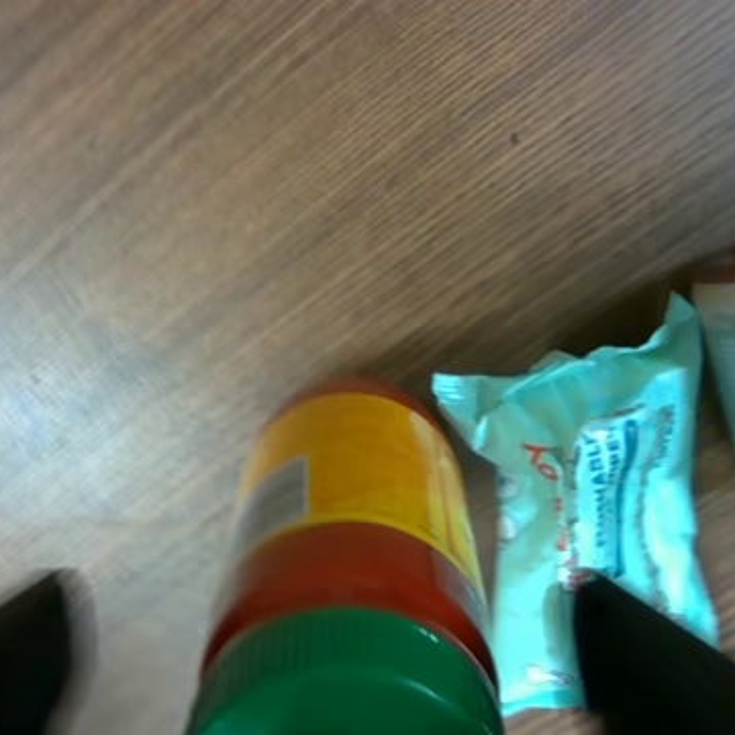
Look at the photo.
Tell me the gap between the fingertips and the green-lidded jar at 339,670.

0.011 m

